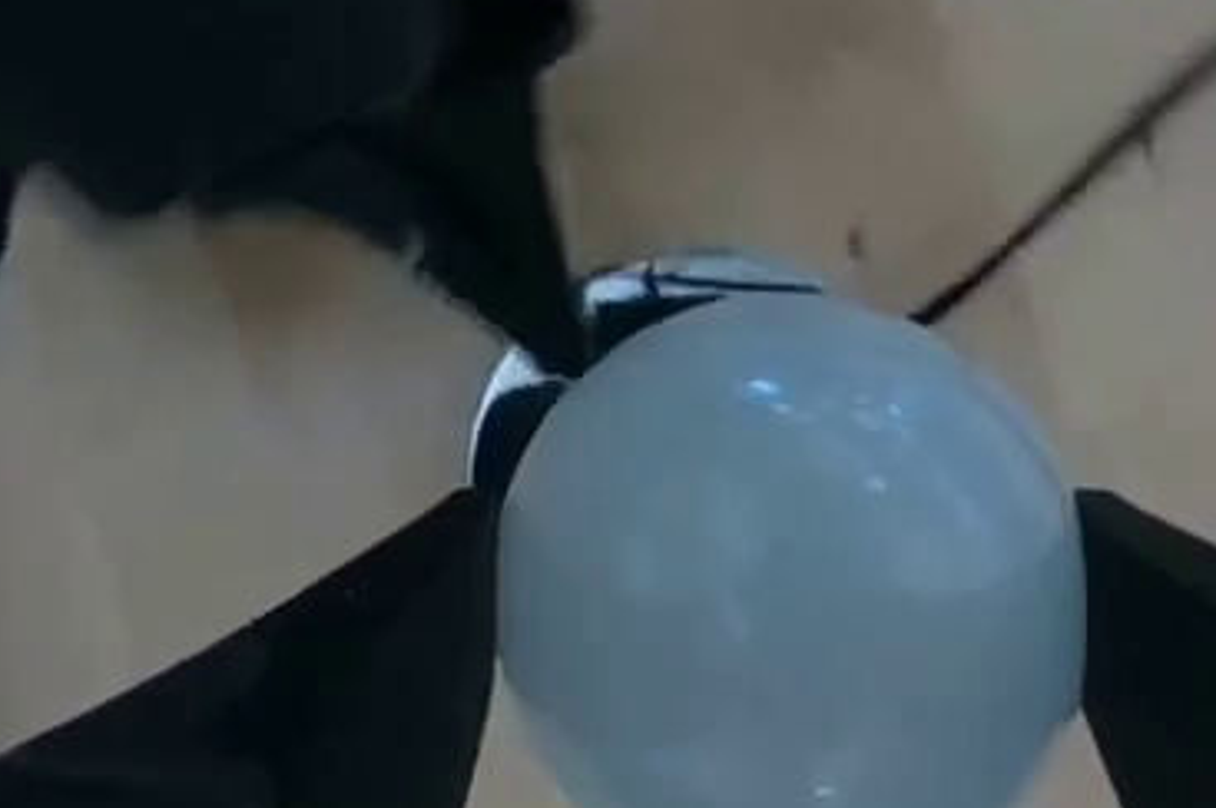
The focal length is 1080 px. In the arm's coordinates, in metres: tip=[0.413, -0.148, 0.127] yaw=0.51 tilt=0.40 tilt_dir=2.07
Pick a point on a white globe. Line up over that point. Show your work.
White globe: pixel (786, 584)
Where the gripper would land: (776, 526)
Gap right in the picture ≈ 0.000 m
Gap up in the picture ≈ -0.004 m
Picture right, in the arm's axes = (cos(yaw), sin(yaw)) = (cos(0.51), sin(0.51)) = (0.873, 0.488)
Picture up, in the arm's axes = (-sin(yaw), cos(yaw)) = (-0.488, 0.873)
Move = gap right × picture right + gap up × picture up = 0.000 × (0.873, 0.488) + (-0.004) × (-0.488, 0.873) = (0.002, -0.003) m
Goal = tip + move = (0.413, -0.148) + (0.002, -0.003) = (0.415, -0.151) m
Distance to move = √(0.002² + (-0.003)²) = 0.004 m
Lined up to begin with (within 0.02 m)? 0.004 < 0.02, so yes
